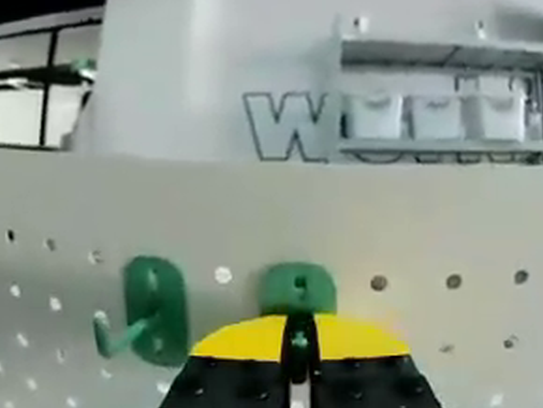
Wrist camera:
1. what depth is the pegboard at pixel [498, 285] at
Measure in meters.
Depth: 0.119 meters.
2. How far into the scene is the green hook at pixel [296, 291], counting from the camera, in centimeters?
Around 12.7 centimeters.
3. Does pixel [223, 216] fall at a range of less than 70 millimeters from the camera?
No
